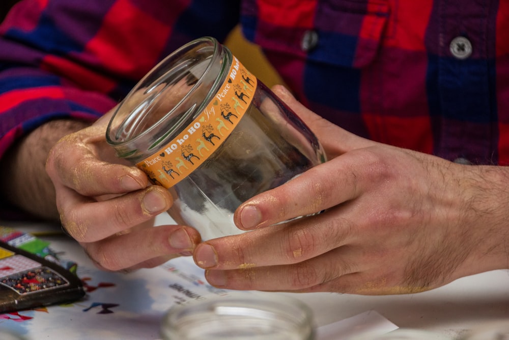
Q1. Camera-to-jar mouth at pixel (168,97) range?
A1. about 46.8 cm

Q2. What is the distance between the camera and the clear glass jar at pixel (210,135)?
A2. about 42.9 cm

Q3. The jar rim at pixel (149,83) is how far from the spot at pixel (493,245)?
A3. about 22.0 cm

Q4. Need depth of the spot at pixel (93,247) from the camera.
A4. about 52.9 cm

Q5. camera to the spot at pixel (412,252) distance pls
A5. about 49.8 cm

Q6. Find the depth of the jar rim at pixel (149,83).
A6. about 49.2 cm

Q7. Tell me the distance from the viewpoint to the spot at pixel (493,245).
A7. about 52.2 cm

